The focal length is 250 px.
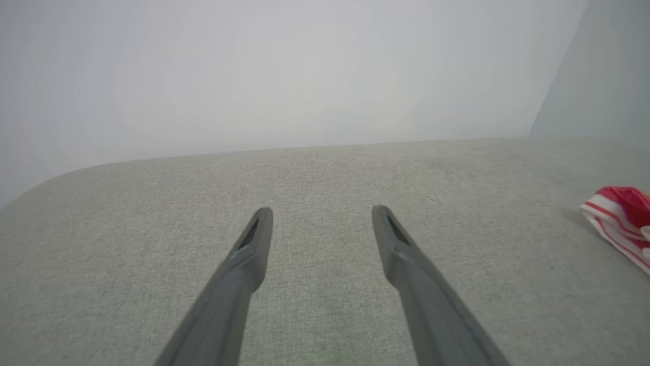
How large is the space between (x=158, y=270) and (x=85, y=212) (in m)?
0.151

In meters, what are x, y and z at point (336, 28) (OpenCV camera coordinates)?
(0.023, -0.270, 0.462)

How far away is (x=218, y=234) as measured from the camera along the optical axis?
0.744ft

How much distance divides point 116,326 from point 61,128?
0.520m

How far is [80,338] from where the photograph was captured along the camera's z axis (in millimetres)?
153

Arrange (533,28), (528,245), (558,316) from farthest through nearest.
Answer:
(533,28) > (528,245) > (558,316)

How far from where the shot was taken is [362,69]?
0.517 meters

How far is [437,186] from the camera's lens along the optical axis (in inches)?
11.14

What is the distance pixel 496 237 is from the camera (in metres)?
0.218

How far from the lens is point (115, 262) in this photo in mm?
204

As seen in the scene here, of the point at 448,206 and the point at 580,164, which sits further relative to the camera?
the point at 580,164

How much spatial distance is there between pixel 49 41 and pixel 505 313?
69.9 centimetres

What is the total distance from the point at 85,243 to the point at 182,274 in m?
0.117

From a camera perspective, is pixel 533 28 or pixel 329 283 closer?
pixel 329 283

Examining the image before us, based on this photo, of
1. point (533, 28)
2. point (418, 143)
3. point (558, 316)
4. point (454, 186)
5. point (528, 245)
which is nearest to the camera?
point (558, 316)

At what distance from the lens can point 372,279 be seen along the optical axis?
0.185 metres

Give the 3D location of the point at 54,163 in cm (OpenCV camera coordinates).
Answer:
(-56.4, -2.3, 49.9)

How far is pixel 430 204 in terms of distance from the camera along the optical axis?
256 mm

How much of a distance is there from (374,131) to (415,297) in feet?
1.829

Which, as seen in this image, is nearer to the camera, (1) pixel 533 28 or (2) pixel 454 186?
(2) pixel 454 186

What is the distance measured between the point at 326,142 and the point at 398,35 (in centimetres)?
26.2

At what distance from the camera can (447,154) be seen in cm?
35.8

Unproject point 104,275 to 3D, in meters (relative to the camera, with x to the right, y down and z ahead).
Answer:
(-0.174, 0.080, 0.193)
